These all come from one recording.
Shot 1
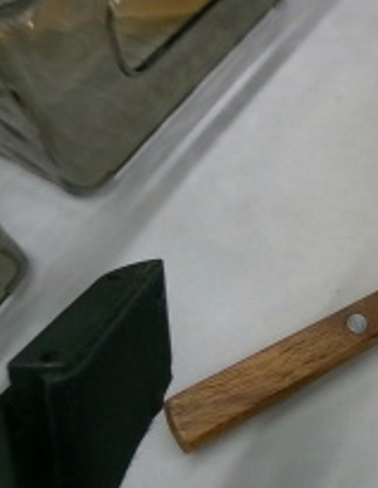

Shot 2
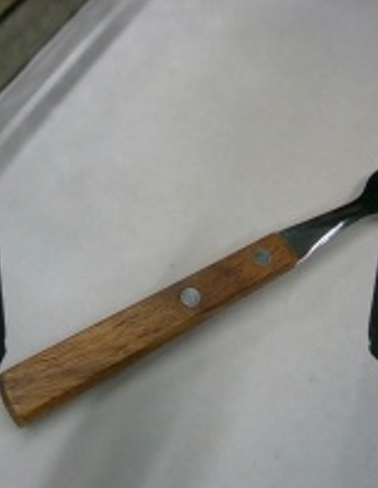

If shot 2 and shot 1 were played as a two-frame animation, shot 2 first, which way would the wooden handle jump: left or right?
Right.
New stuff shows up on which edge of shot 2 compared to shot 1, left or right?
Right.
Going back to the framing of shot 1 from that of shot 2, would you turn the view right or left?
Left.
